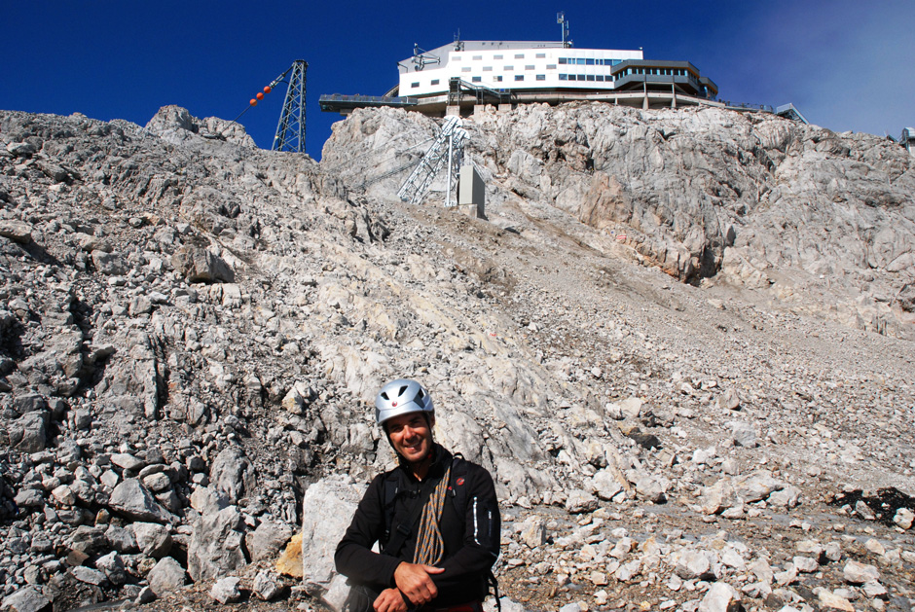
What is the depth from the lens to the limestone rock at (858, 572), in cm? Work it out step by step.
Edge pixels: (843, 569), (879, 578)
Real span across the view ≈ 36.8 cm
Span in pixels = √((879 − 843)² + (578 − 569)²) = 37 px
Focal length ≈ 500 px
Depth = focal length × real span / span in pixels = 500 × 36.8 / 37 = 497.3 cm
